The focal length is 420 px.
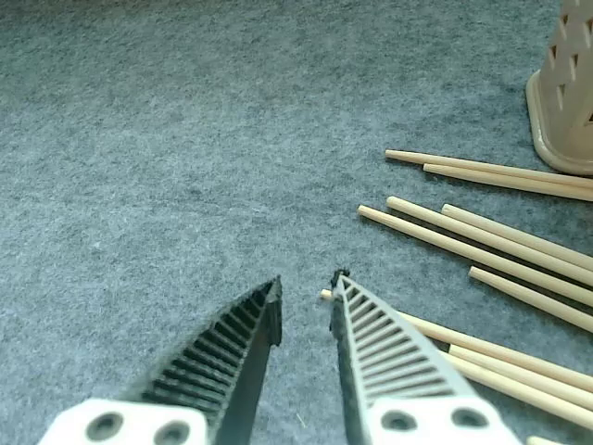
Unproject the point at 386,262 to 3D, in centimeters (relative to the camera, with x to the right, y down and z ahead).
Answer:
(4.2, 1.9, 19.2)

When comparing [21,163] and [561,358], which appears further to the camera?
[21,163]

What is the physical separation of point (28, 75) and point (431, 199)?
0.326m

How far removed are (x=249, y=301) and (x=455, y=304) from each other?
98mm

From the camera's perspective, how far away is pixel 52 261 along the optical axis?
0.230m

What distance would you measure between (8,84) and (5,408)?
0.847ft

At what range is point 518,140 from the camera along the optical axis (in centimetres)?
21.4

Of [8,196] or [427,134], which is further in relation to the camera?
[8,196]

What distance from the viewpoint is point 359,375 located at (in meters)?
0.090

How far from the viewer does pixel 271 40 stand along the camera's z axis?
29.7 centimetres

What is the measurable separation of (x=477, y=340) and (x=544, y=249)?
0.163 ft

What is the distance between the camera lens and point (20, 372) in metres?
0.199

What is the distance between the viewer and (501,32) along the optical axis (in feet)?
0.845

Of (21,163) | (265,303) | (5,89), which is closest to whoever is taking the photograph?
(265,303)

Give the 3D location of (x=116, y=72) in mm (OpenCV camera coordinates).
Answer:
(-134, -111, 313)

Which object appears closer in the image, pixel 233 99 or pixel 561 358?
pixel 561 358

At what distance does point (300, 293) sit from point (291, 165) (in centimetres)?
7.6

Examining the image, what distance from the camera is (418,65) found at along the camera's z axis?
0.841 feet

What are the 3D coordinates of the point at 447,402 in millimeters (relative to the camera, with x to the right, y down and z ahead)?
(28, 33, 77)

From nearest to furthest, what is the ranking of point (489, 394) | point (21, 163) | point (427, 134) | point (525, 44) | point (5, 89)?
1. point (489, 394)
2. point (427, 134)
3. point (525, 44)
4. point (21, 163)
5. point (5, 89)

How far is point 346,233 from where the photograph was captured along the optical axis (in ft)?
0.670

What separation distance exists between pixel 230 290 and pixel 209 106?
13.2 centimetres

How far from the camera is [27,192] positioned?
26.3 centimetres
